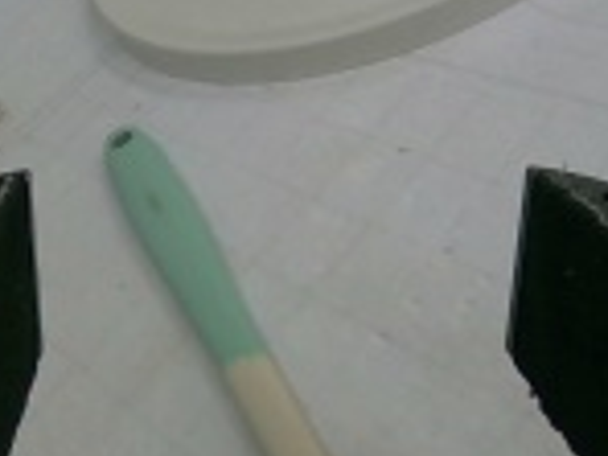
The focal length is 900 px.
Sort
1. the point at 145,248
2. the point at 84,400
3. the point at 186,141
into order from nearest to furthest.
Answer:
the point at 84,400
the point at 145,248
the point at 186,141

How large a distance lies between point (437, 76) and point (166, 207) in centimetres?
8.3

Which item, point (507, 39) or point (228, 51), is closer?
point (507, 39)

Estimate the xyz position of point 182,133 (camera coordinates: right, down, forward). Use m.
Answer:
(-0.038, -0.029, 0.271)

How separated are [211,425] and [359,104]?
0.334ft

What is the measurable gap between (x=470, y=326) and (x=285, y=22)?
4.74 inches

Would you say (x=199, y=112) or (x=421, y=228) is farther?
(x=199, y=112)

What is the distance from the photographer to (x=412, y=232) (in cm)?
21.7

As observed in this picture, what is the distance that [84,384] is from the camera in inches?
8.63

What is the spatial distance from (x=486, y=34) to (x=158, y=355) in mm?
126

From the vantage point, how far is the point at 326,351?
20.3cm

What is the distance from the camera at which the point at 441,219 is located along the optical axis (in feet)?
0.71

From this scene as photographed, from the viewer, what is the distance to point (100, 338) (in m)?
0.23

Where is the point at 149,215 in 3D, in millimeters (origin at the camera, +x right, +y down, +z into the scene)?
(-43, -3, 245)

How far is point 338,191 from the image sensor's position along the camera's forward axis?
234 millimetres

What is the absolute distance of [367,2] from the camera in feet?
0.87

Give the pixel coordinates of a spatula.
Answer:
[281,404]

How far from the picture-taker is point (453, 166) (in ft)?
0.74
